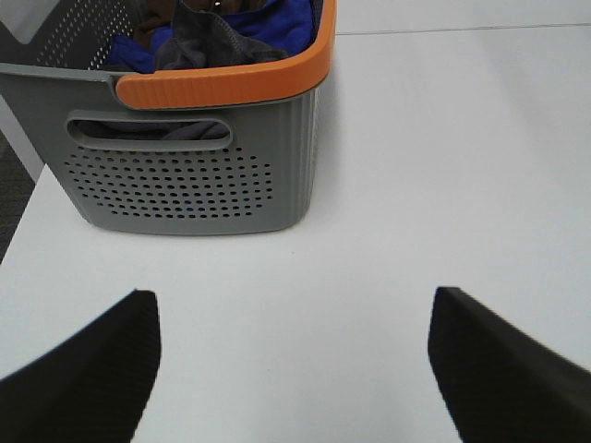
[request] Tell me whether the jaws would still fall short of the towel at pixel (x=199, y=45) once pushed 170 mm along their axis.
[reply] yep
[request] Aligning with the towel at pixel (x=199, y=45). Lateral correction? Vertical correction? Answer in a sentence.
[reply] The end effector points straight at the towel at pixel (x=199, y=45) after shifting 91 mm to the left and 55 mm up.
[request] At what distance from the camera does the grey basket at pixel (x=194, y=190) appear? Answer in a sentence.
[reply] In this image, the depth of the grey basket at pixel (x=194, y=190) is roughly 383 mm.
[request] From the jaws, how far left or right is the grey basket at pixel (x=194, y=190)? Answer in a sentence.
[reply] Taken left-right from the claw, the grey basket at pixel (x=194, y=190) is located 80 mm to the left.
